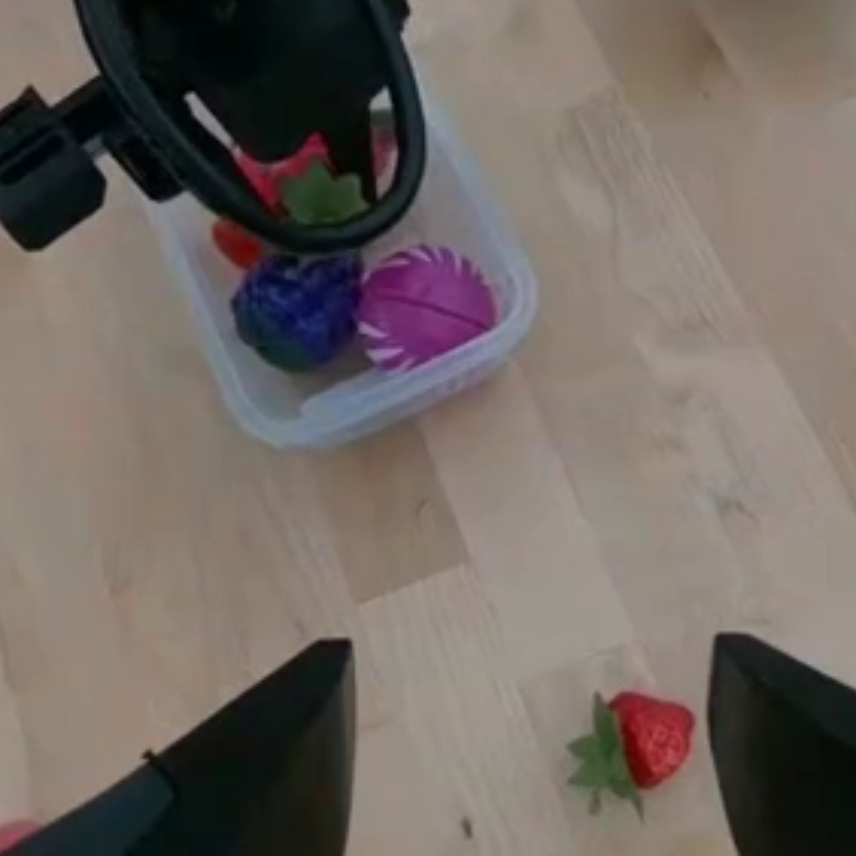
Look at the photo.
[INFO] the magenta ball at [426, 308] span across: 5cm
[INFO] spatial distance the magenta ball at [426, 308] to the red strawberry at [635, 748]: 17cm
